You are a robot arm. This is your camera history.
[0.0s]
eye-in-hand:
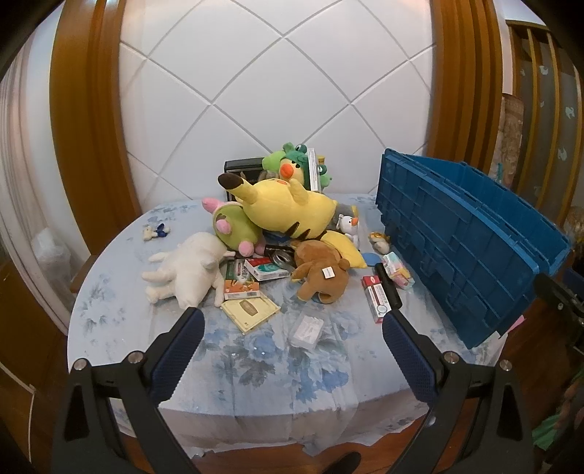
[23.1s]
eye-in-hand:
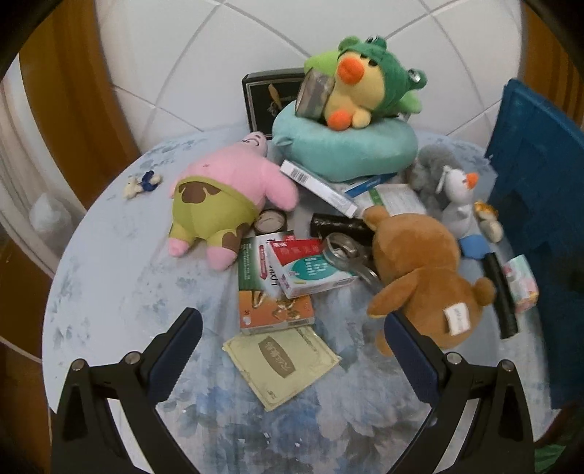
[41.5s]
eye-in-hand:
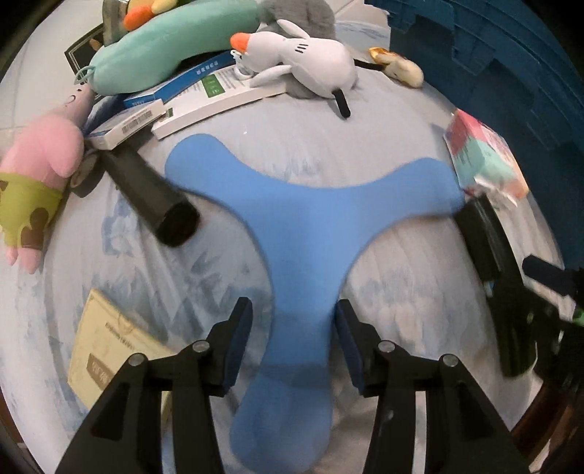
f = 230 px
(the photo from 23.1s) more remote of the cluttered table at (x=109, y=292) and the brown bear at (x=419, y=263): cluttered table
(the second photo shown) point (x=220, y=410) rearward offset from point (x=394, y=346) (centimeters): 10.4
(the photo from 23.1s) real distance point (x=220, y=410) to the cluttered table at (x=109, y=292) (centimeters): 28.8
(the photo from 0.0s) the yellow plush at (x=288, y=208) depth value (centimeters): 49.7
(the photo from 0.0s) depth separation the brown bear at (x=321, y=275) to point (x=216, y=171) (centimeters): 48.7
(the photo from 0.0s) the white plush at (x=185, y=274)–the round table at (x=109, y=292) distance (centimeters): 32.8
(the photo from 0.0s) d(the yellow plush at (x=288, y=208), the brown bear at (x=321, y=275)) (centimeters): 16.8
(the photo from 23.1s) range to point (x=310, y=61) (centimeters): 31.5
